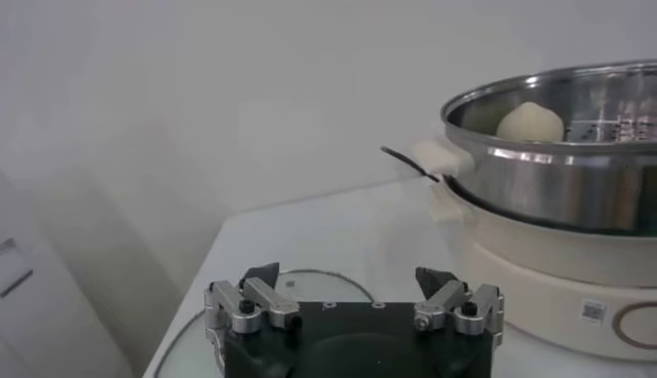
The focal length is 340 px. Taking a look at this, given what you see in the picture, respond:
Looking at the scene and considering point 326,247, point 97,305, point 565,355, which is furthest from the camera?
point 97,305

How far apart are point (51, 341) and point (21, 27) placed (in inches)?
22.63

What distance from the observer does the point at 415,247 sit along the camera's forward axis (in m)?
0.534

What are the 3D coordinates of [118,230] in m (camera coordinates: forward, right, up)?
(0.788, -0.499, -0.095)

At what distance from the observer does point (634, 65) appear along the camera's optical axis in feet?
1.306

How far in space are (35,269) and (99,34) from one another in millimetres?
453

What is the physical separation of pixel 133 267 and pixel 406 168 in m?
0.704

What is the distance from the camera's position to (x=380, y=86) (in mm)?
667

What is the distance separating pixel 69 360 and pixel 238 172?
0.486m

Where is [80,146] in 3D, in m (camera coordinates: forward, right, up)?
(0.697, -0.522, 0.091)

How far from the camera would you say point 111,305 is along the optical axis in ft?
2.908

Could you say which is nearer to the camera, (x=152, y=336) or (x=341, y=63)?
(x=341, y=63)

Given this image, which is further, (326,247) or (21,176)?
(21,176)

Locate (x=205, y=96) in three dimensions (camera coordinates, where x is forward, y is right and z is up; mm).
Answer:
(666, -247, 186)

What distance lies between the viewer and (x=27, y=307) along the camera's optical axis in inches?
23.57

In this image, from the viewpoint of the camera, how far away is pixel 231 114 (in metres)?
0.684

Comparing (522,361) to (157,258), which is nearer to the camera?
(522,361)

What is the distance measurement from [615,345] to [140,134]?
31.43 inches

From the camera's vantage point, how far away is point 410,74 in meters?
0.656

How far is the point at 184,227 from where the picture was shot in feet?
2.592

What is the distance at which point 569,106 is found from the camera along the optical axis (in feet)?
1.454

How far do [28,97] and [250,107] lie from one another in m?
0.430

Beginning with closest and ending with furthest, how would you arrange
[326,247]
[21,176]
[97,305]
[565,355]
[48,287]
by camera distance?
[565,355] < [326,247] < [48,287] < [21,176] < [97,305]
